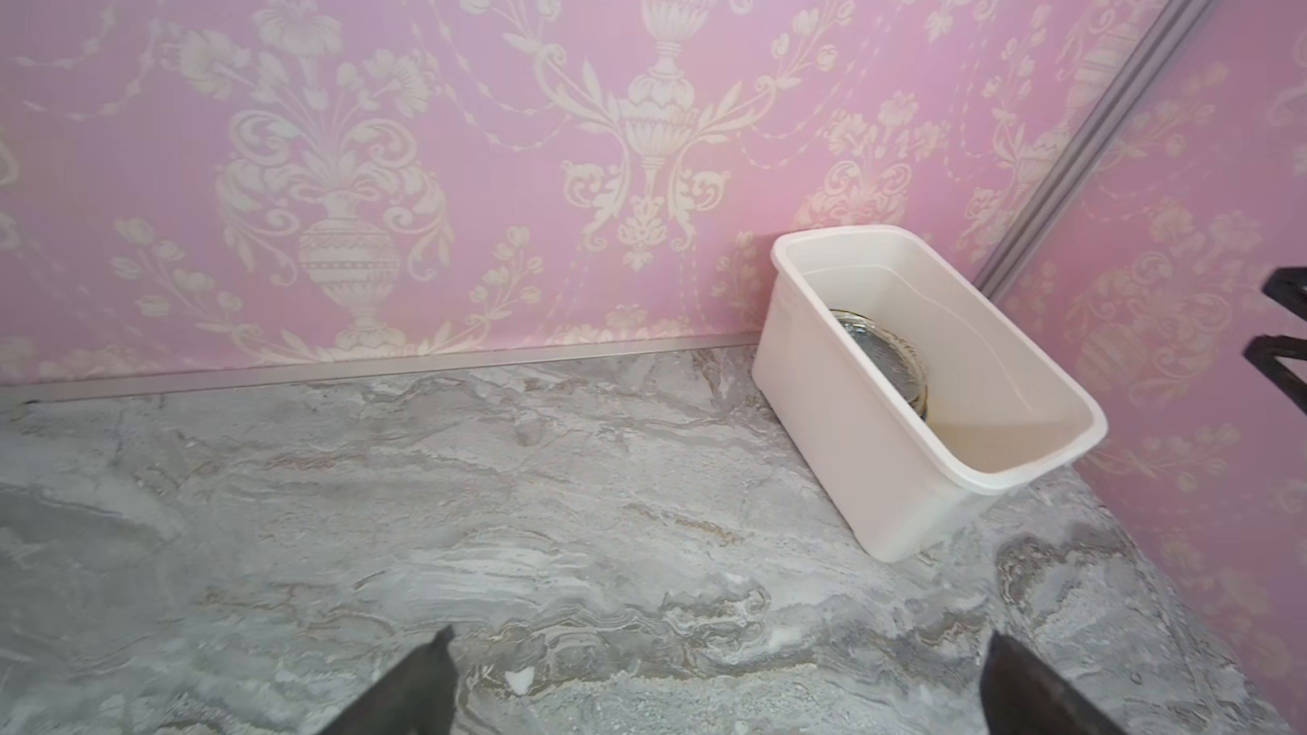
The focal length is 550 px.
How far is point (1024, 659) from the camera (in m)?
0.084
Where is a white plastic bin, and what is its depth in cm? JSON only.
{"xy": [909, 474], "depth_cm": 48.2}
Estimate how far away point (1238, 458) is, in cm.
63.5
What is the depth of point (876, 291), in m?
0.727
